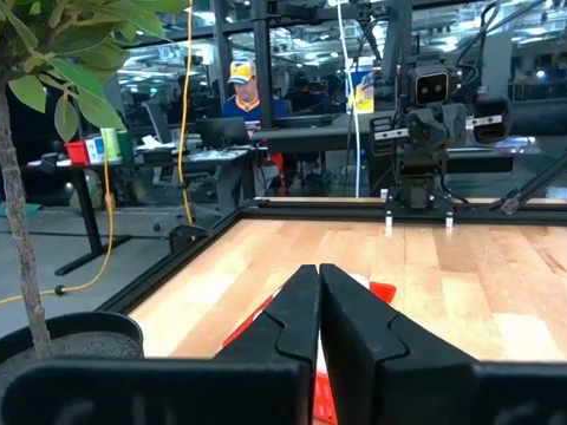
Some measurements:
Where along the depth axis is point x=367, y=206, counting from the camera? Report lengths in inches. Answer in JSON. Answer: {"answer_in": 32.3}
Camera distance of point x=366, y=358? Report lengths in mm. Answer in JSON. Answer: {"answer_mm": 63}
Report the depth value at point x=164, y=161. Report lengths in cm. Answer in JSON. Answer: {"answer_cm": 241.9}
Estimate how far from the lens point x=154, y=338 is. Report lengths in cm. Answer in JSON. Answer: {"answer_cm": 43.4}
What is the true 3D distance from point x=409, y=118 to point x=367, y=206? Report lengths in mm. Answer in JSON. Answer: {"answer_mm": 288}
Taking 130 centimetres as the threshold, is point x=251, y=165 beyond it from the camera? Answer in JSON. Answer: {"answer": true}
